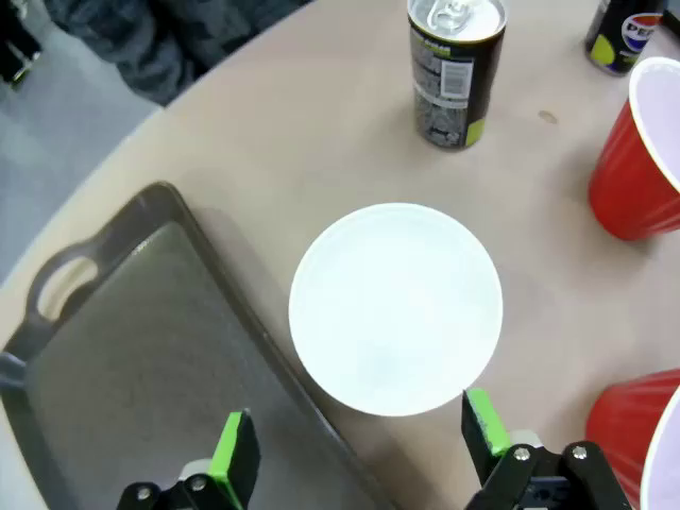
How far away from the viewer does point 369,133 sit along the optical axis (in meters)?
0.274

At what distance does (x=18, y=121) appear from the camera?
1.294 metres

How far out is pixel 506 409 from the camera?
0.730 ft

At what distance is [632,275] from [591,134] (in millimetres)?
122

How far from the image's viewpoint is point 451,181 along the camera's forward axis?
0.862 ft

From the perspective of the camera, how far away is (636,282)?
0.228 m

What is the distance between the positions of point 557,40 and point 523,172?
16.9 cm

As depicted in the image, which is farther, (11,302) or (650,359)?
(11,302)

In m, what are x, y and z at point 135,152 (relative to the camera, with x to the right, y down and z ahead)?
(-0.164, -0.093, 0.286)

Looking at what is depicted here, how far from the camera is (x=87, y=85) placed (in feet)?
4.193

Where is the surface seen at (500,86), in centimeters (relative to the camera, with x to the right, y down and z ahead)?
(14.2, -14.8, 27.8)

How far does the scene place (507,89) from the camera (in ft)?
0.911

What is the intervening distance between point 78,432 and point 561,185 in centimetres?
42.5

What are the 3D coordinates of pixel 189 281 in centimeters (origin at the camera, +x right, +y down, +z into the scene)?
(-9.9, 1.2, 25.7)

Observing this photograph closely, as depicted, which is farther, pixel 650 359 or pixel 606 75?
pixel 606 75

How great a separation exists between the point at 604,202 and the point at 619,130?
0.203 ft

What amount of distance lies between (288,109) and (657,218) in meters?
0.272

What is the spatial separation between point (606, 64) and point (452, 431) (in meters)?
0.335

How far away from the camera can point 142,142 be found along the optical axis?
0.941 feet

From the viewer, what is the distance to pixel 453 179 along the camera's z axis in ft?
0.863
